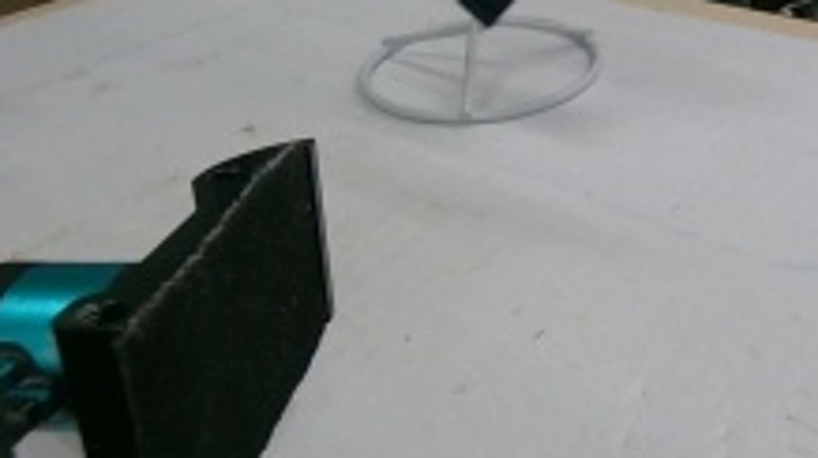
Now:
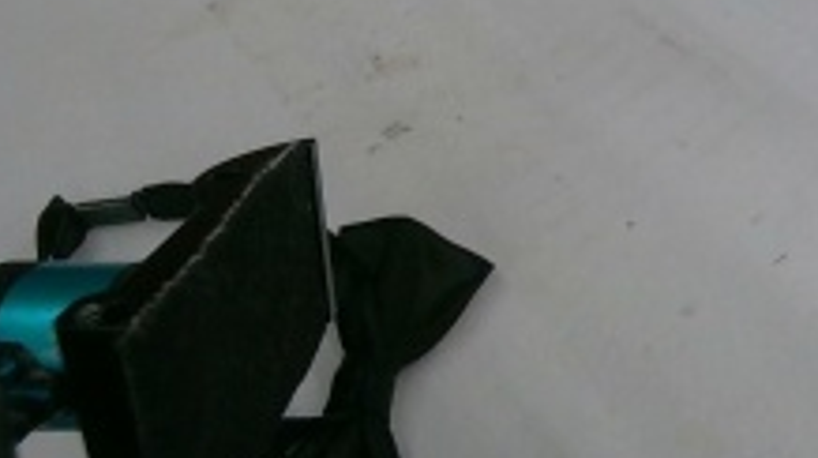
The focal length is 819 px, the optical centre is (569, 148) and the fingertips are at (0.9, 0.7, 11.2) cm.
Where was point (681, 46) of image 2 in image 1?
[445, 207]
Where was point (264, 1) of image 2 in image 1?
[67, 243]
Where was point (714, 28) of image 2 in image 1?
[475, 189]
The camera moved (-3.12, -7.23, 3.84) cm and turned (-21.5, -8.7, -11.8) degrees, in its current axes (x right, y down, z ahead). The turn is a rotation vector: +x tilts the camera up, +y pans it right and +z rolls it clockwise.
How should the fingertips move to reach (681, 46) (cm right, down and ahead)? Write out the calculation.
In image 1: (445, 207)
Lens distortion: small
Corrected for the turn = (445, 207) rotated by (21.5, 8.7, 11.8) degrees = (591, -121)
Disparity in y = -121 - 46 = -167 px
Pixels from centre = -121 - 148 = -269 px
Depth = (focal length × move down - pixels from centre × move ahead) / disparity = (819 × (-7.23) - (-269) × 3.84) / (-167) = (-5921.37 - (-1032.96)) / (-167) = -4888.41 / (-167) = 29.3 cm
Right of the camera = (x - centre x) × depth / focal length = (681 - 569) × 29.3 / 819 = 4.0 cm
Down from the camera = (y - centre y) × depth / focal length = (46 - 148) × 29.3 / 819 = -3.6 cm
From the fingertips = (right, down, depth) - fingertips = (4.0, -3.6, 29.3) - (0.9, 0.7, 11.2) = (3.1, -4.3, 18.1) cm
Between the fingers? no
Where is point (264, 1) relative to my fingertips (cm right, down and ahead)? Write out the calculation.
In image 1: (67, 243)
Lens distortion: small
Corrected for the turn = (67, 243) rotated by (21.5, 8.7, 11.8) degrees = (228, -155)
Disparity in y = -155 - 1 = -156 px
Pixels from centre = -155 - 148 = -303 px
Depth = (focal length × move down - pixels from centre × move ahead) / disparity = (819 × (-7.23) - (-303) × 3.84) / (-156) = (-5921.37 - (-1163.52)) / (-156) = -4757.85 / (-156) = 30.5 cm
Right of the camera = (x - centre x) × depth / focal length = (264 - 569) × 30.5 / 819 = -11.4 cm
Down from the camera = (y - centre y) × depth / focal length = (1 - 148) × 30.5 / 819 = -5.5 cm
From the fingertips = (right, down, depth) - fingertips = (-11.4, -5.5, 30.5) - (0.9, 0.7, 11.2) = (-12.3, -6.2, 19.3) cm
Between the fingers? no
